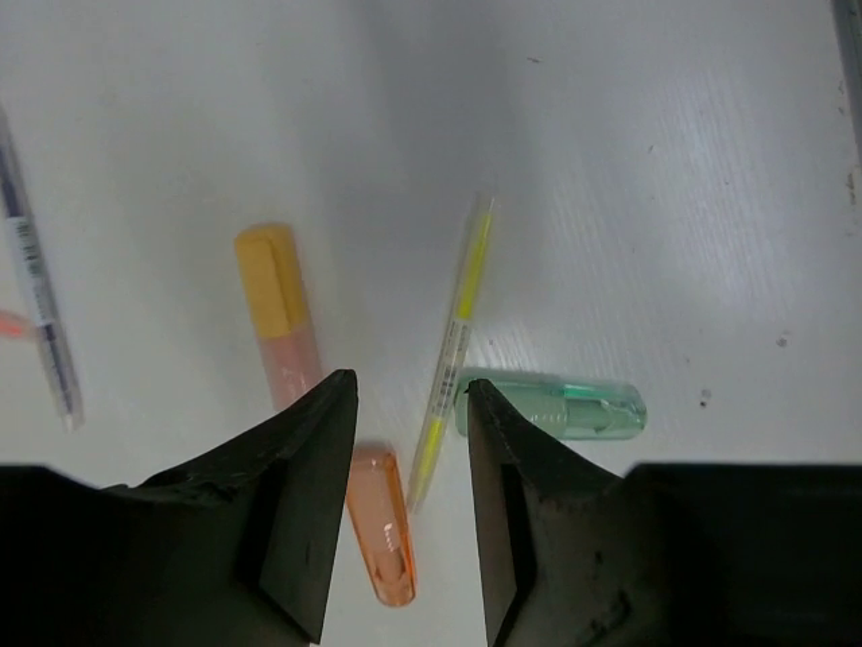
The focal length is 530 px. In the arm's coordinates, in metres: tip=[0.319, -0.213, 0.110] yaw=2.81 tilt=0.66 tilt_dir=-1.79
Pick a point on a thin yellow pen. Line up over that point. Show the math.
Thin yellow pen: at (451, 344)
Spot straight below the gripper: (436, 320)
Offset right in the image ~ 0.008 m
Offset up in the image ~ -0.011 m
Image right, in the arm's axes = (cos(yaw), sin(yaw)) = (cos(2.81), sin(2.81)) = (-0.946, 0.326)
Image up, in the arm's axes = (-sin(yaw), cos(yaw)) = (-0.326, -0.946)
Move = offset right * image right + offset up * image up = 0.008 * (-0.946, 0.326) + (-0.011) * (-0.326, -0.946) = (-0.004, 0.013) m
Target = tip + move = (0.319, -0.213) + (-0.004, 0.013) = (0.315, -0.200) m
Length of the move = sqrt((-0.004)**2 + 0.013**2) = 0.014 m
Lined up already (within 0.02 m)? 0.014 < 0.02, so yes
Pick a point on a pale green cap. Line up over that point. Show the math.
Pale green cap: at (552, 405)
Spot straight below the gripper: (436, 320)
Offset right in the image ~ 0.052 m
Offset up in the image ~ -0.035 m
Image right, in the arm's axes = (cos(yaw), sin(yaw)) = (cos(2.81), sin(2.81)) = (-0.946, 0.326)
Image up, in the arm's axes = (-sin(yaw), cos(yaw)) = (-0.326, -0.946)
Move = offset right * image right + offset up * image up = 0.052 * (-0.946, 0.326) + (-0.035) * (-0.326, -0.946) = (-0.038, 0.050) m
Target = tip + move = (0.319, -0.213) + (-0.038, 0.050) = (0.281, -0.163) m
Length of the move = sqrt((-0.038)**2 + 0.050**2) = 0.063 m
Lined up already (within 0.02 m)? 0.063 >= 0.02, so no
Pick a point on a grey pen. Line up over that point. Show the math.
Grey pen: at (34, 283)
Spot straight below the gripper: (436, 320)
Offset right in the image ~ -0.183 m
Offset up in the image ~ 0.015 m
Image right, in the arm's axes = (cos(yaw), sin(yaw)) = (cos(2.81), sin(2.81)) = (-0.946, 0.326)
Image up, in the arm's axes = (-sin(yaw), cos(yaw)) = (-0.326, -0.946)
Move = offset right * image right + offset up * image up = -0.183 * (-0.946, 0.326) + 0.015 * (-0.326, -0.946) = (0.168, -0.074) m
Target = tip + move = (0.319, -0.213) + (0.168, -0.074) = (0.487, -0.287) m
Length of the move = sqrt(0.168**2 + (-0.074)**2) = 0.184 m
Lined up already (within 0.02 m)? 0.184 >= 0.02, so no
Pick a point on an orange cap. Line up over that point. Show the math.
Orange cap: at (276, 317)
Spot straight below the gripper: (436, 320)
Offset right in the image ~ -0.066 m
Offset up in the image ~ 0.004 m
Image right, in the arm's axes = (cos(yaw), sin(yaw)) = (cos(2.81), sin(2.81)) = (-0.946, 0.326)
Image up, in the arm's axes = (-sin(yaw), cos(yaw)) = (-0.326, -0.946)
Move = offset right * image right + offset up * image up = -0.066 * (-0.946, 0.326) + 0.004 * (-0.326, -0.946) = (0.061, -0.025) m
Target = tip + move = (0.319, -0.213) + (0.061, -0.025) = (0.380, -0.238) m
Length of the move = sqrt(0.061**2 + (-0.025)**2) = 0.066 m
Lined up already (within 0.02 m)? 0.066 >= 0.02, so no
